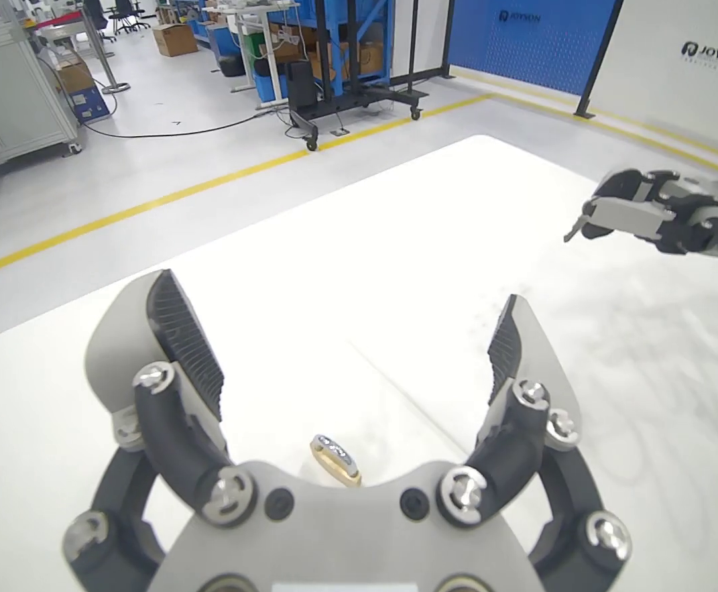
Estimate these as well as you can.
<question>Does point <417, 128> appear closer to the camera than point <395, 46> in this picture? (yes/no)</question>
<answer>yes</answer>
<question>How much distance separates the camera from point <340, 39>? Tell me briefly.</question>
<answer>Roughly 8.6 ft.</answer>
<question>Point <501, 113> and point <90, 90>: distance? Tell me briefly.</question>
<answer>Estimated: 12.3 ft.</answer>
<question>Please report the distance between the lens and point <340, 10>. Tell me briefly.</question>
<answer>Roughly 7.8 ft from the viewpoint.</answer>
<question>What's the distance to point <90, 90> from the camera position? Answer in a sentence.</question>
<answer>Its depth is about 9.0 ft.</answer>
<question>how far point <340, 39> from point <395, 46>
Tell me briefly.</question>
<answer>About 1.9 ft.</answer>
<question>How far is point <417, 128> to point <340, 10>? Tell me briefly.</question>
<answer>About 3.7 ft, straight-line.</answer>
<question>Which is further into the scene, point <501, 113> or point <171, 265>? Answer in a sentence.</question>
<answer>The farther one is point <501, 113>.</answer>
